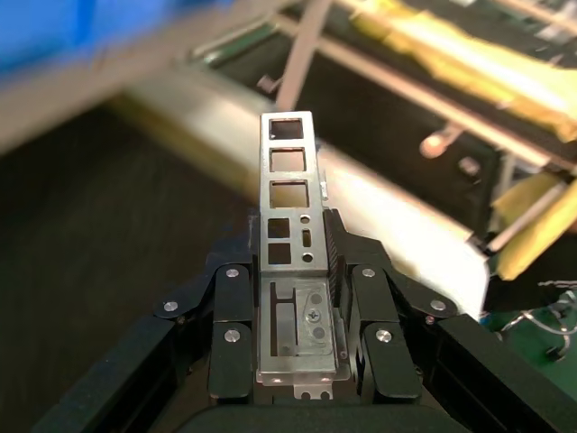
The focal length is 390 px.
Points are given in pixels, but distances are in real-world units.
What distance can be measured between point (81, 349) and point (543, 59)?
135.4cm

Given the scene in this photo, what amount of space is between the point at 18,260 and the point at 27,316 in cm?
5.4

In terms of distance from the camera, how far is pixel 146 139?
44.6cm

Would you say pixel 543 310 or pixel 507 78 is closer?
pixel 507 78

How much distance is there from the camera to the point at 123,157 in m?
0.422

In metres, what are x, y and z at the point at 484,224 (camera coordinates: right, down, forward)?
(0.569, 0.023, 1.166)

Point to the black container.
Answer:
(21, 271)

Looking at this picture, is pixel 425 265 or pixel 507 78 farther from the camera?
pixel 507 78

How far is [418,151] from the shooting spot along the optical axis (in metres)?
1.359

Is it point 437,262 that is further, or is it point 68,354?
point 437,262

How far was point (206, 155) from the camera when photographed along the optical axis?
455 mm

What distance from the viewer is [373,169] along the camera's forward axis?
122.7 centimetres

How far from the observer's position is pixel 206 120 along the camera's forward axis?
50.3 centimetres

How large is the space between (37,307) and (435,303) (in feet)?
1.036

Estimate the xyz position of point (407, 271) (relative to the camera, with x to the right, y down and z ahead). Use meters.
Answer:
(0.147, 0.069, 0.495)

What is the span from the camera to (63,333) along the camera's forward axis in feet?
0.983

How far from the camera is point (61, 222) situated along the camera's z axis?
1.167 feet

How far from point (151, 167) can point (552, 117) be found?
805mm
